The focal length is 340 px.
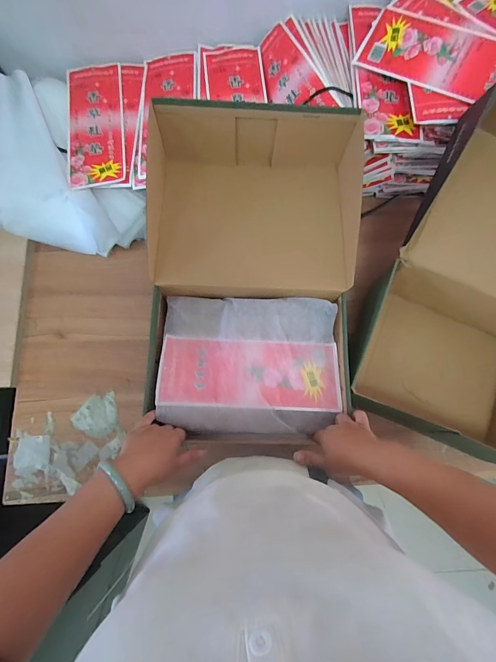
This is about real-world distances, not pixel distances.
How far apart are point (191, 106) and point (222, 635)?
631 mm

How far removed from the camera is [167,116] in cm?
54.1

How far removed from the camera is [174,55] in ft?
2.419

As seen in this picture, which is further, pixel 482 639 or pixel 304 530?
pixel 304 530

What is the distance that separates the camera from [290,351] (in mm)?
567

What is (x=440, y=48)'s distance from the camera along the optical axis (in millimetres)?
583

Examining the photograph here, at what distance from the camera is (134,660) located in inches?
7.37

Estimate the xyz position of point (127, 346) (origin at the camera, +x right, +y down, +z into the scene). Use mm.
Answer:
(-238, 31, 666)

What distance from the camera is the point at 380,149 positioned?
2.041ft

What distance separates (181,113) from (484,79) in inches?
20.14

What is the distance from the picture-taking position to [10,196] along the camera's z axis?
2.168 feet

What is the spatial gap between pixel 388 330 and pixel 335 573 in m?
0.532

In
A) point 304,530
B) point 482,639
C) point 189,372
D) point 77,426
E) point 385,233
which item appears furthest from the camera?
point 385,233

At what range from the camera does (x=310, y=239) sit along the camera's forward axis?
2.068 ft

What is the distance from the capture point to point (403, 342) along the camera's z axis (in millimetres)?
676

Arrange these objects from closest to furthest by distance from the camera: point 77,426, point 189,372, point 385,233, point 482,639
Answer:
point 482,639 < point 189,372 < point 77,426 < point 385,233

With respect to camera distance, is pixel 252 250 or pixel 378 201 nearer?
pixel 252 250

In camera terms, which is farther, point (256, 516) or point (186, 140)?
point (186, 140)

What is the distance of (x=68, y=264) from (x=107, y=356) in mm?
213

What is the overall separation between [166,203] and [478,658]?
0.631 metres

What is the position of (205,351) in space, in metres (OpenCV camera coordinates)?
(-0.071, 0.034, 0.566)

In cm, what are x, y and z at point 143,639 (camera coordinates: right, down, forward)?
(-6.1, 18.0, 19.7)

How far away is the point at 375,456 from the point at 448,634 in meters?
0.229
